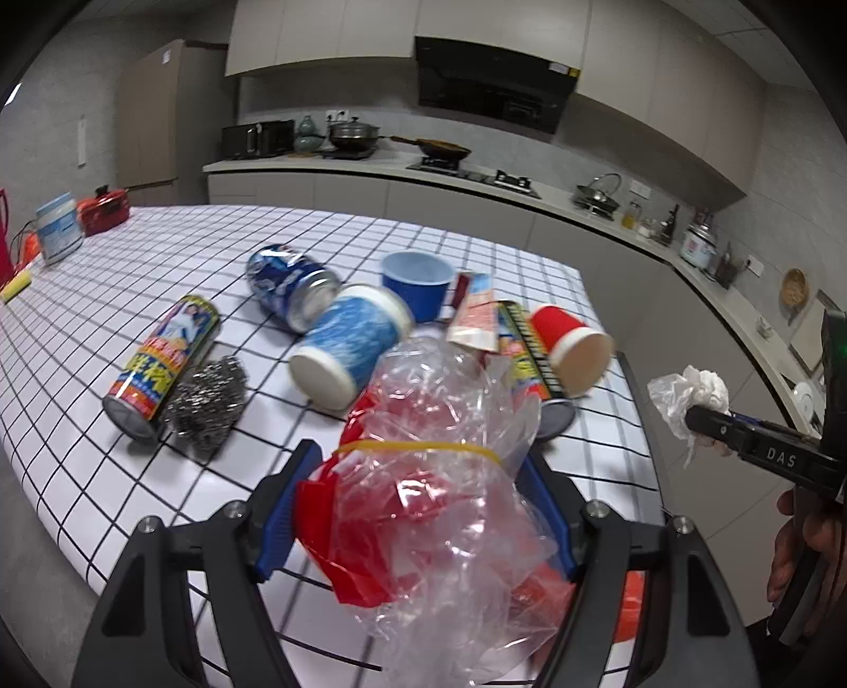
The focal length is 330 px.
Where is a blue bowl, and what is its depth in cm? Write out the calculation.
Location: (424, 285)
Endpoints: (382, 271), (444, 296)
Apparent size = √((444 - 382)² + (296 - 271)²) = 67 px
Physical size ≈ 6.7 cm
Distance from the camera = focal length × physical size / apparent size = 330 × 6.7 / 67 = 33.0 cm
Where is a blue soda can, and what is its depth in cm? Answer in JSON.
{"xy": [292, 285], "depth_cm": 26.8}
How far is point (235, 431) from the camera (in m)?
0.208
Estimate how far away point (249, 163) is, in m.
1.540
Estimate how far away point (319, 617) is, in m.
0.126
